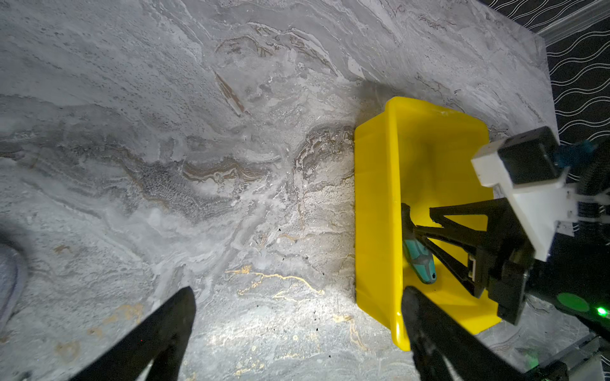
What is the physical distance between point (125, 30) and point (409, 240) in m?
0.389

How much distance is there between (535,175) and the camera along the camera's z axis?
159mm

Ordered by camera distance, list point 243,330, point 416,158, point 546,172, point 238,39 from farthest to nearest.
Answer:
1. point 416,158
2. point 238,39
3. point 243,330
4. point 546,172

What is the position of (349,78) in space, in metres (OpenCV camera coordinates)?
(0.070, -0.134, 0.305)

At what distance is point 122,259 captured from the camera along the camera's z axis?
0.186 meters

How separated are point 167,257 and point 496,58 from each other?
0.699 metres

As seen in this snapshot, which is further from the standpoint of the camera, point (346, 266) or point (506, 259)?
point (346, 266)

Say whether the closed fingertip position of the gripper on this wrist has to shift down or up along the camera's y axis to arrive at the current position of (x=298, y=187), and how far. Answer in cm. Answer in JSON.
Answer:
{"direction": "up", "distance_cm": 4.2}

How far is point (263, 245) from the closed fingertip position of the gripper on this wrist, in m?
0.147

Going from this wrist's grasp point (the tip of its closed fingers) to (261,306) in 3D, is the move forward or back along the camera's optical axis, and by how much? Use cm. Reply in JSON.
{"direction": "forward", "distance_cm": 13.3}

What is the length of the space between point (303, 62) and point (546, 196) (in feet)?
0.869

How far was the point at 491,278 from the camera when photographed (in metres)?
0.194

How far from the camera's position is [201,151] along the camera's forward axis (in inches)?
8.66

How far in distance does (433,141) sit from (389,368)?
1.017 ft

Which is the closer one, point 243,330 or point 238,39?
point 243,330

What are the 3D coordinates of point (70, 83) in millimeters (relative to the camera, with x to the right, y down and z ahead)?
(-199, -77, 185)

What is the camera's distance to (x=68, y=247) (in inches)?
6.84

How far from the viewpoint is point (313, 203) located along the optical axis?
26.3 cm

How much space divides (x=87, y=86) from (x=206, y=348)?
0.249 metres

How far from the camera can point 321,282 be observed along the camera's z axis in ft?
0.841

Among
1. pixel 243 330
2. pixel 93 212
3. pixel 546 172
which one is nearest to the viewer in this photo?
pixel 546 172

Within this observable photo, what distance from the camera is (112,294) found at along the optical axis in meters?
0.181

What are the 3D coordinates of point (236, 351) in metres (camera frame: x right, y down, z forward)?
(-0.064, 0.161, 0.214)

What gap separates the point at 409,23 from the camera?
36.9 cm

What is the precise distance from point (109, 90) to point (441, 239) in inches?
14.16

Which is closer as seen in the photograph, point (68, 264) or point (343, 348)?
point (68, 264)

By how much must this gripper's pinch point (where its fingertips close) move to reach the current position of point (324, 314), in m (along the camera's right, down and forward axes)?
(0.029, 0.100, 0.160)
